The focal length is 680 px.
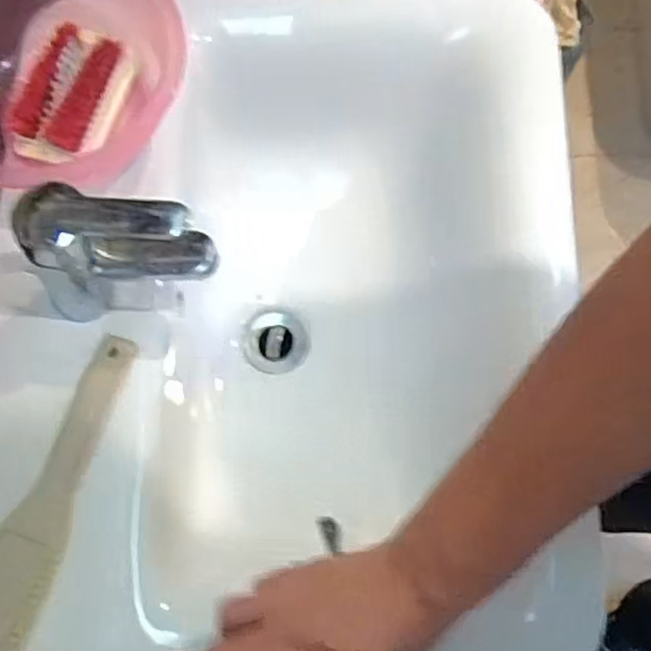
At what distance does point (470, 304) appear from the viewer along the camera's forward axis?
2.116ft

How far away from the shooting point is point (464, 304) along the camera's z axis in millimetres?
646

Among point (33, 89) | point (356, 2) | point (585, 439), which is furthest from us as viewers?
point (356, 2)

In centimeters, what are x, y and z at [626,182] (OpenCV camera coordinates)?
(59.9, -28.1, 138.8)

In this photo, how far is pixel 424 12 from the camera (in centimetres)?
59.8

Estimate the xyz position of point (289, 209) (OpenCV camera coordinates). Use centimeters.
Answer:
(-3.2, -10.5, 63.5)

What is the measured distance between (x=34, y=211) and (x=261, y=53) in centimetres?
27.3

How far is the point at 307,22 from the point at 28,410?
1.283ft

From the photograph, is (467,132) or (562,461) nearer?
(562,461)

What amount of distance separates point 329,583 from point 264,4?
474 millimetres

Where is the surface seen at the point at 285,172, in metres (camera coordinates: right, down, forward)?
(-0.036, -0.137, 0.629)

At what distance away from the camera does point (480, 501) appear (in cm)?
34.8

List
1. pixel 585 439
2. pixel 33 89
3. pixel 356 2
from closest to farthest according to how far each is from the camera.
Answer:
pixel 585 439 → pixel 33 89 → pixel 356 2

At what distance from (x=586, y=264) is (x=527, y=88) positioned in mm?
801

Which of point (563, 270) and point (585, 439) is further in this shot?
point (563, 270)

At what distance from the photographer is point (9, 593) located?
1.353 feet

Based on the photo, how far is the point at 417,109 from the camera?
619 millimetres

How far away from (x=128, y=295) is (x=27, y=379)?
0.093m

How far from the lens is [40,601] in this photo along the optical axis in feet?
1.386

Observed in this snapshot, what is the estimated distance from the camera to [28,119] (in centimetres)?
53.3

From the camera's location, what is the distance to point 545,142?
2.017 feet

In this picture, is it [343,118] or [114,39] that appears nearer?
[114,39]

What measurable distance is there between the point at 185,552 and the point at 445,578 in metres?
0.218
